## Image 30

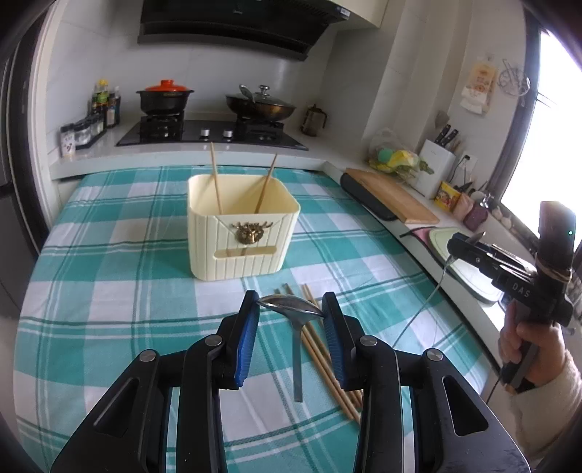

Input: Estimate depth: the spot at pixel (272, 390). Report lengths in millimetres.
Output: 230 millimeters
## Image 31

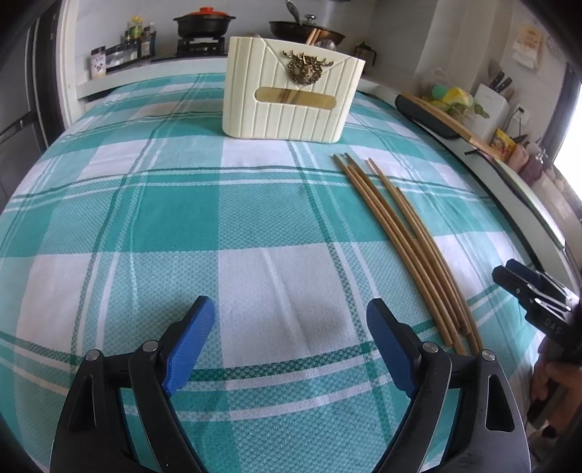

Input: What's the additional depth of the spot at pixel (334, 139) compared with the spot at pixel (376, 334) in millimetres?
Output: 177 millimeters
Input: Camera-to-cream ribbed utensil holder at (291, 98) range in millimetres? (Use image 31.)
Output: 218 millimeters
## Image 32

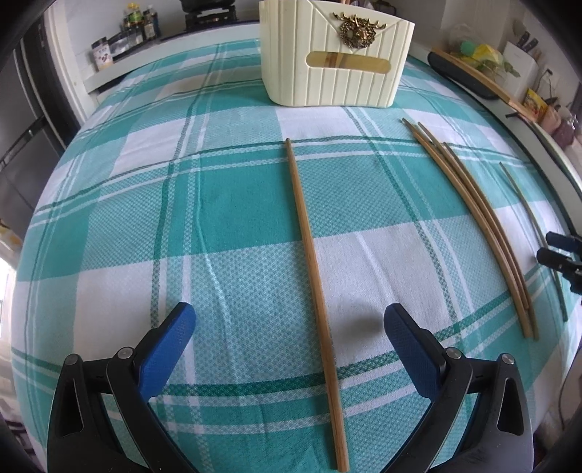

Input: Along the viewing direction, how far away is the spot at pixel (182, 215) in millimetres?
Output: 141 millimeters
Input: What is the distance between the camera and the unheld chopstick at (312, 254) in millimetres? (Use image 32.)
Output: 128 millimeters
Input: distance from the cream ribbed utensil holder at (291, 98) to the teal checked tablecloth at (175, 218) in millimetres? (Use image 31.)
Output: 181 millimeters
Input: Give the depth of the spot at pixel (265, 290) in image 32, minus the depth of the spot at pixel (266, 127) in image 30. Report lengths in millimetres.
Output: -762 millimeters
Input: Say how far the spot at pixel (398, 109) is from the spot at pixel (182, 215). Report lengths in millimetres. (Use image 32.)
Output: 280 millimeters
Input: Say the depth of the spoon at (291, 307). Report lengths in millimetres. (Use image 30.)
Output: 121 millimeters
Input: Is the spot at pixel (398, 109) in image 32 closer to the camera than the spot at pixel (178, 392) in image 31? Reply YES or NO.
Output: NO
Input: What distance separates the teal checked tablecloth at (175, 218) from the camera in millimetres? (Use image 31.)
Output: 153 millimeters
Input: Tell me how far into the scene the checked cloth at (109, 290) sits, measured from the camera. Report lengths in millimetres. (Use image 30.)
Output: 260 millimeters
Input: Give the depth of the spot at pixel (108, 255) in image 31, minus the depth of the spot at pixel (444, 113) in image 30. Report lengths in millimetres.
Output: -654 millimeters
